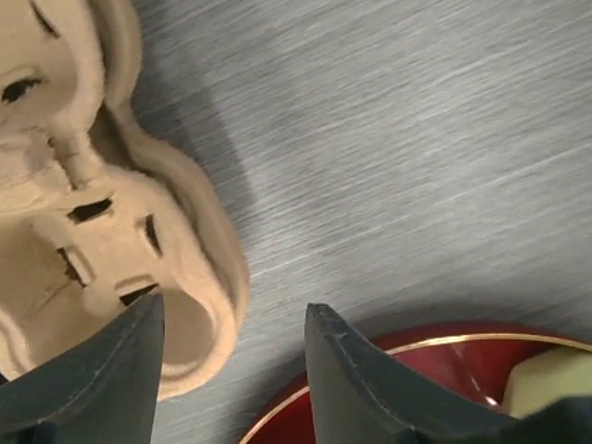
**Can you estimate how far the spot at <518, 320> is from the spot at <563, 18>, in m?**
0.152

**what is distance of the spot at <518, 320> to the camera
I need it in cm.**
30.7

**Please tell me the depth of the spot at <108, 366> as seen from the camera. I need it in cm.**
8.9

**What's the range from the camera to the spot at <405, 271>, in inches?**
11.5

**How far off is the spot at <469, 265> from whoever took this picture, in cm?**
29.3

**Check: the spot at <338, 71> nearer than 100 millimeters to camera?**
no

